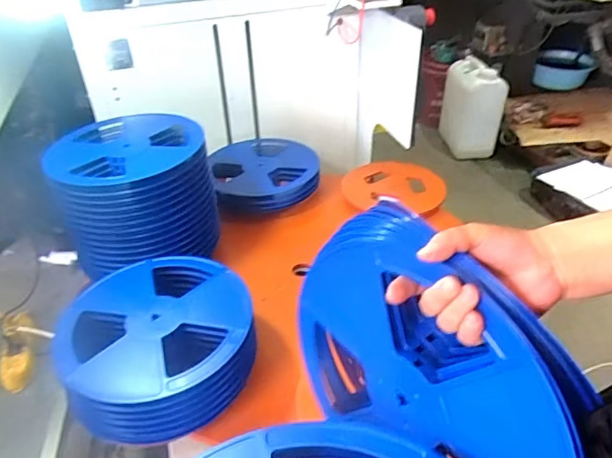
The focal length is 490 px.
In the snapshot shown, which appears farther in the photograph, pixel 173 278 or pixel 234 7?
pixel 234 7

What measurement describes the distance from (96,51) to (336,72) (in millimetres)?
678

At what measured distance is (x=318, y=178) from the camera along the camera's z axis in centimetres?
131.4

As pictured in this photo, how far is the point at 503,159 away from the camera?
2505 mm

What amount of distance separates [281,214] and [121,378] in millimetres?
632

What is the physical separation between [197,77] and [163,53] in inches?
4.43

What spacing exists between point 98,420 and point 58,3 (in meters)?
1.000

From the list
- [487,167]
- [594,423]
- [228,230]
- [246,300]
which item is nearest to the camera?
[594,423]

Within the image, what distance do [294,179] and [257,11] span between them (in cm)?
46.6

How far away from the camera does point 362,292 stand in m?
0.483

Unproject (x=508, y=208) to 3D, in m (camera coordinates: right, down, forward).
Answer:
(0.905, -0.093, 2.210)

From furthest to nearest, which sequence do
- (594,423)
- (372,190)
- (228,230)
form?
(372,190) → (228,230) → (594,423)

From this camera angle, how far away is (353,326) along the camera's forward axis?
0.514 meters

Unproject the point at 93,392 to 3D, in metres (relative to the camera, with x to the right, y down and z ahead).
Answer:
(-0.310, 0.239, 0.715)

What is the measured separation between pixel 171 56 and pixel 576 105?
83.56 inches

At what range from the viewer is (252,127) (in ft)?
5.018

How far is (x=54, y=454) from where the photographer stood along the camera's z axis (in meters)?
0.817

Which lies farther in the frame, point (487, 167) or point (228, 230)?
point (487, 167)

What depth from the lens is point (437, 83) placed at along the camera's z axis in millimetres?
2685

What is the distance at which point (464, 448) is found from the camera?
434mm

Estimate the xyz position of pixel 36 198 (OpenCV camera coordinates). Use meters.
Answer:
(-1.047, -0.119, 1.881)

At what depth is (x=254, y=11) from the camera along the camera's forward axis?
1.312 m

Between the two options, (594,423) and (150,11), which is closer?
(594,423)
